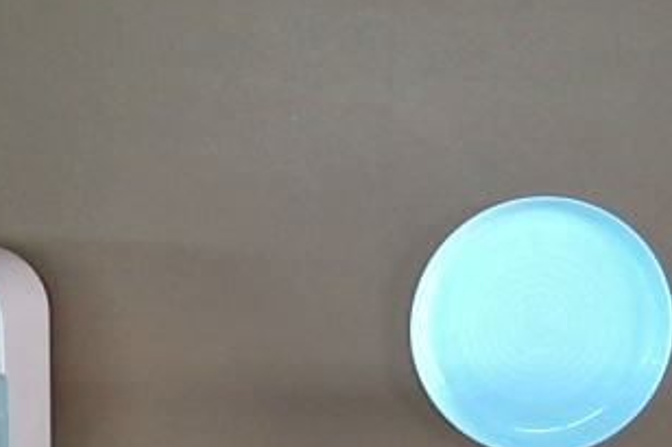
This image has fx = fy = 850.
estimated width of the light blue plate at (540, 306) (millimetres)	185
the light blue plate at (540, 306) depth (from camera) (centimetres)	60
